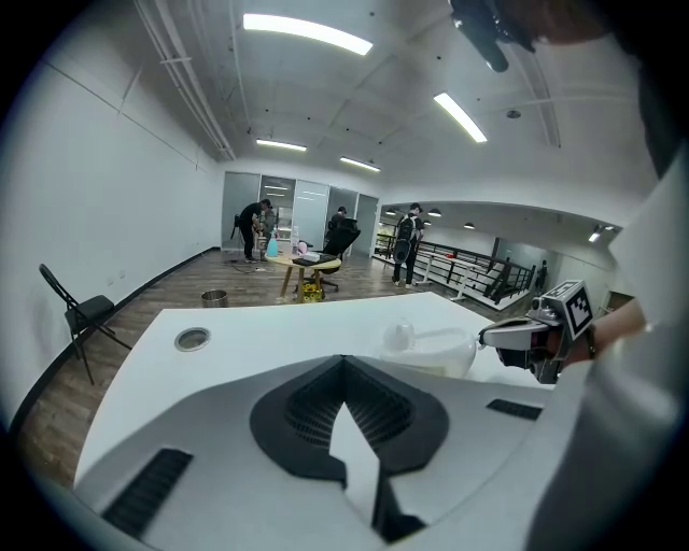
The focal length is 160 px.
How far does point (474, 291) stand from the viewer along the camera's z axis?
10.377 feet

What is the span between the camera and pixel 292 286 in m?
2.456

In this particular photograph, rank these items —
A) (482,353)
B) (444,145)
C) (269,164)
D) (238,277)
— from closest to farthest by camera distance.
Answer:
(482,353) → (238,277) → (444,145) → (269,164)

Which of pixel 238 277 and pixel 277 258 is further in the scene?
pixel 238 277

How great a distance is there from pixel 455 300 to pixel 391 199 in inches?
161.48

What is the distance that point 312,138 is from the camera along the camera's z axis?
3982mm

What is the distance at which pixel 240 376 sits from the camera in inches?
7.22

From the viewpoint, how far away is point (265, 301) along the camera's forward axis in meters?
1.893

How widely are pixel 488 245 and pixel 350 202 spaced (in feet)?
15.122

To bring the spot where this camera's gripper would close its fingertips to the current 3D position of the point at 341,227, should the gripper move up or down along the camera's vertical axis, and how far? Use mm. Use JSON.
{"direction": "up", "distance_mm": 633}

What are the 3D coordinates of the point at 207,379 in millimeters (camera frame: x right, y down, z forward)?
(-182, 138, 160)

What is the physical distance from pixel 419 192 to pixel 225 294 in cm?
520.1

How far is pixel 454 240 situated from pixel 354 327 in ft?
19.313

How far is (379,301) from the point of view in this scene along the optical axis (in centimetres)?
50.6

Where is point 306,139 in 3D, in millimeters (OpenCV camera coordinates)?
(-1099, -4168, 4026)

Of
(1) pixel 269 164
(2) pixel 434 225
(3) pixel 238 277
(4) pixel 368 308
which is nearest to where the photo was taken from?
(4) pixel 368 308

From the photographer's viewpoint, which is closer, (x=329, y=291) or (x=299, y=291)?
(x=299, y=291)

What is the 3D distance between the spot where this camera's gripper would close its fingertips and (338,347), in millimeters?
190

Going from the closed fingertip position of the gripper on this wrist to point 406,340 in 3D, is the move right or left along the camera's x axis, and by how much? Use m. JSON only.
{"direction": "right", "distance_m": 0.098}

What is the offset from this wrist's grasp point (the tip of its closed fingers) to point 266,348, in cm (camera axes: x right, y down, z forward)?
(-13.6, 6.7, 13.8)

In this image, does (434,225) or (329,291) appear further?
(434,225)

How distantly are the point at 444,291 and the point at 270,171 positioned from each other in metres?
5.752

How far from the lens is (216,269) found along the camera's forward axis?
8.713 ft

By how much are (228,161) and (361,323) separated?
5892 mm

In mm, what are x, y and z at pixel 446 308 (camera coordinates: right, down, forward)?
(363, 111, 512)

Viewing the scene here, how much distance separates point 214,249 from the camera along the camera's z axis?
166.68 inches

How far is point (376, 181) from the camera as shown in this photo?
543.7 cm
